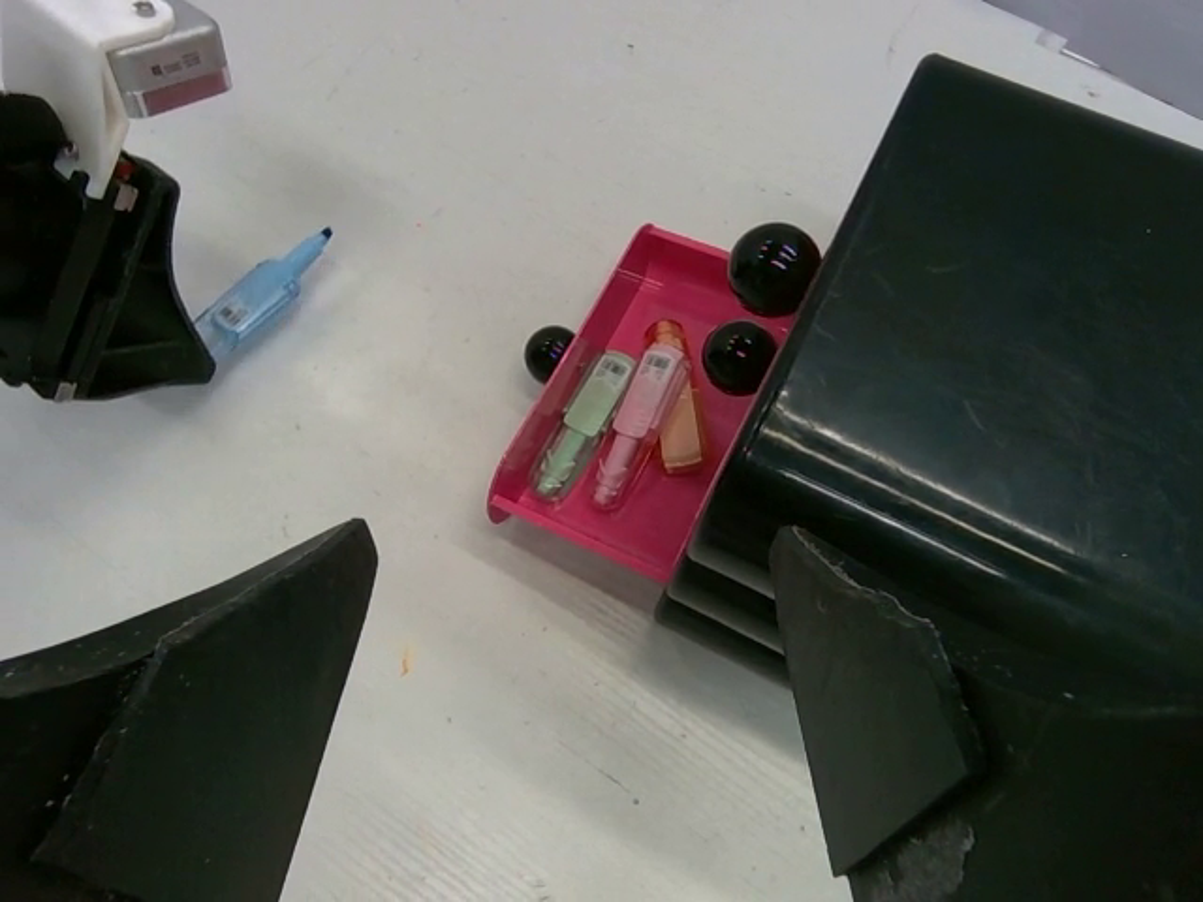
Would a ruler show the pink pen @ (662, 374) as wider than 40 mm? No
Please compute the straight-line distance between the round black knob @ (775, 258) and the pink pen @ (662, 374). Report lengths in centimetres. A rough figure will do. 13 cm
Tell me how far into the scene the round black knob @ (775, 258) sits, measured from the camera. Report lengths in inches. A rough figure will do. 9 in
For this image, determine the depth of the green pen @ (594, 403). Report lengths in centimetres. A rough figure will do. 36 cm
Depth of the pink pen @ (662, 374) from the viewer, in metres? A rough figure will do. 0.35 m
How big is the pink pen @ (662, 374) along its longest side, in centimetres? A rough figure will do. 8 cm
